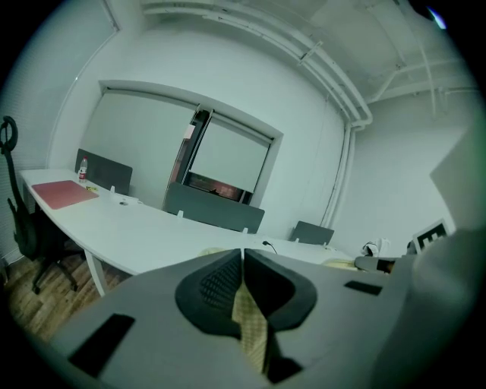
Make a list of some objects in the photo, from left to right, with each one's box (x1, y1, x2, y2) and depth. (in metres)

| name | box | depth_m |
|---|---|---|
| dark gray desk divider | [163, 182, 264, 233] | 0.826 |
| white window blind | [191, 118, 270, 193] | 1.081 |
| dark gray desk divider | [289, 221, 334, 245] | 1.146 |
| white pipe | [320, 123, 351, 227] | 1.307 |

